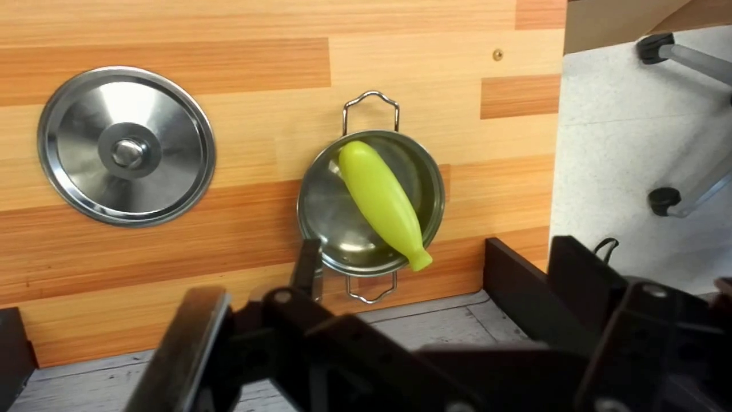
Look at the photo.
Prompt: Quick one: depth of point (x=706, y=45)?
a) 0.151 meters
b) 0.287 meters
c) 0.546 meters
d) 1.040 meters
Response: d) 1.040 meters

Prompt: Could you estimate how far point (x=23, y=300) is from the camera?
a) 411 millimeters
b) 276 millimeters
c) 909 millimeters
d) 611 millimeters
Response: b) 276 millimeters

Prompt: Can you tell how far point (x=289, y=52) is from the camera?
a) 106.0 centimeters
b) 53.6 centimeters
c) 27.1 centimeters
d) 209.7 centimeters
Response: c) 27.1 centimeters

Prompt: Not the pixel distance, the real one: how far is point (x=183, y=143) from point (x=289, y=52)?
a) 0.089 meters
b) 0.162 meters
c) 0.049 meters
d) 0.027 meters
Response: a) 0.089 meters

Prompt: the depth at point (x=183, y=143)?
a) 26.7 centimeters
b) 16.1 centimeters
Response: a) 26.7 centimeters

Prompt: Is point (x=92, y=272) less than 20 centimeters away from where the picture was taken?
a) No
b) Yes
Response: a) No

